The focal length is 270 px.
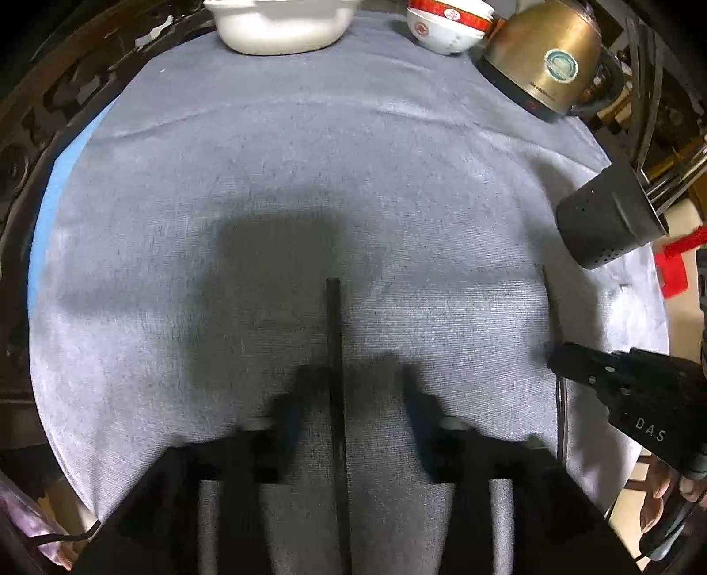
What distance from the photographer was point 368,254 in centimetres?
14.9

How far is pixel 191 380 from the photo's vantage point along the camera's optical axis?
4.64 inches

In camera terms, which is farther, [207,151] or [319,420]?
[207,151]

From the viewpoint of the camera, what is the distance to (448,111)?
0.200 m

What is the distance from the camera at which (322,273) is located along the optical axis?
0.467 ft

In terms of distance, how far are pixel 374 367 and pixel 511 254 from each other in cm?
12.8

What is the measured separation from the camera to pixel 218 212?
0.141 meters

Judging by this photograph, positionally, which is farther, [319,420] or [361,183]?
[361,183]

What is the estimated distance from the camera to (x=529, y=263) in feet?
0.558

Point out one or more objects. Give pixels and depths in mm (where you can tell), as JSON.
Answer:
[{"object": "brassy metal kettle", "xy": [548, 61]}, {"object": "grey-blue woven cloth", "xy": [309, 176], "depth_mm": 156}, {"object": "white ceramic dish", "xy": [283, 26]}, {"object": "dark grey perforated utensil holder", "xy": [606, 217]}, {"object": "thin dark chopstick", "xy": [334, 354], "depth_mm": 134}]

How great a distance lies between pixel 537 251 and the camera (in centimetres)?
17.5

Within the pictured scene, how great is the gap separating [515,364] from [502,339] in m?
0.020

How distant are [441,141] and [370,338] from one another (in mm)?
169

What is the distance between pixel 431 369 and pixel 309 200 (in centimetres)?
11.9

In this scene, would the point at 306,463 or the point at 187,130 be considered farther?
the point at 187,130

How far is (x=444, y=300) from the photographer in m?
0.150

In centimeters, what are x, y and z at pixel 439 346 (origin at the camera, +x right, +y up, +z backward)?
(4.8, -2.4, -14.4)

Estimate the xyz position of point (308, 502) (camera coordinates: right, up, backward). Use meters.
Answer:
(-0.023, -0.104, -0.113)
